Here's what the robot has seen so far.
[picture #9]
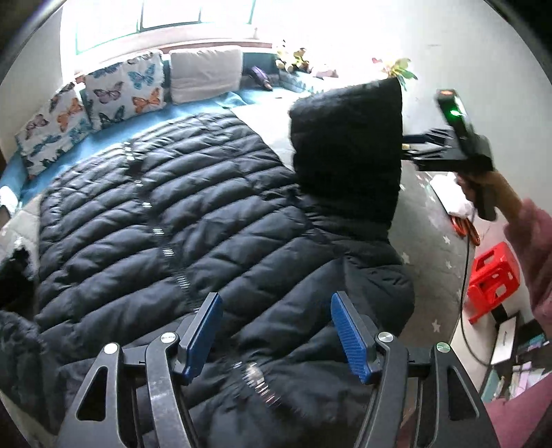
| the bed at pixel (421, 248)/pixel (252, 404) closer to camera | pixel (252, 404) |
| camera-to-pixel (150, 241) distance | 220 mm |
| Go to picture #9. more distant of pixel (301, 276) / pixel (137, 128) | pixel (137, 128) |
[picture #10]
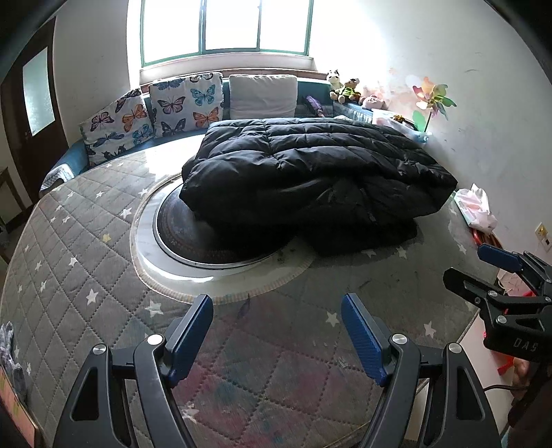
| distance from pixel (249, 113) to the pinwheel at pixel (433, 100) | 1435 mm |
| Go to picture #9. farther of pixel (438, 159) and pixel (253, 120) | pixel (253, 120) |
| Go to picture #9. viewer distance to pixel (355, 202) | 263 mm |
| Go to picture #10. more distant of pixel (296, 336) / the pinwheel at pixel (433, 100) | the pinwheel at pixel (433, 100) |
